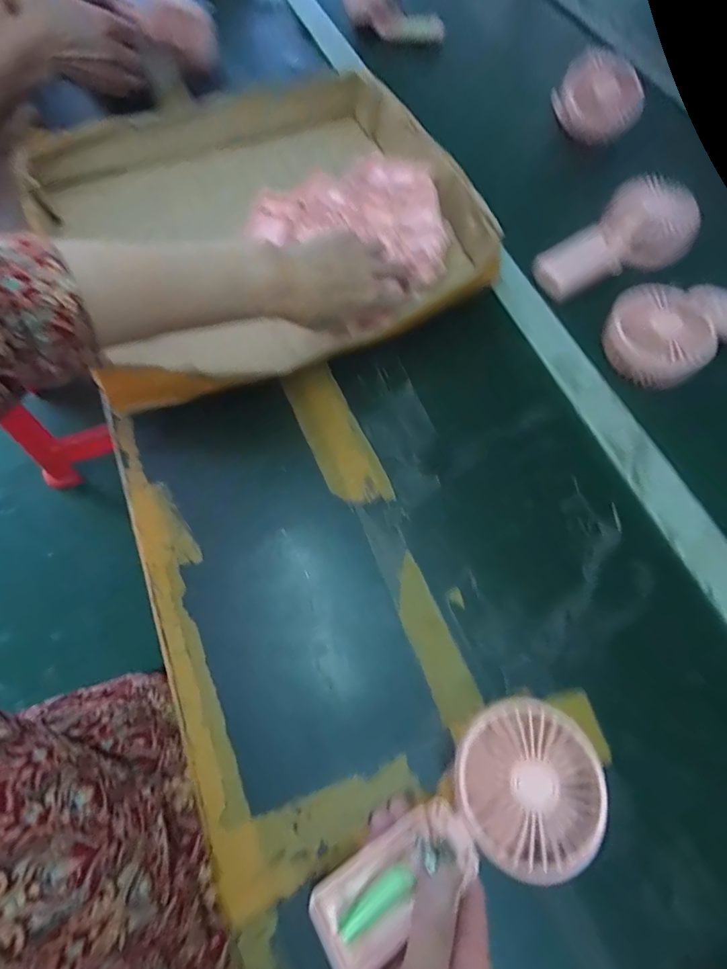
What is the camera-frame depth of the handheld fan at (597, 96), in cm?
60.6
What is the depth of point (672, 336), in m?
0.42
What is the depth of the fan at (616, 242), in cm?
51.2
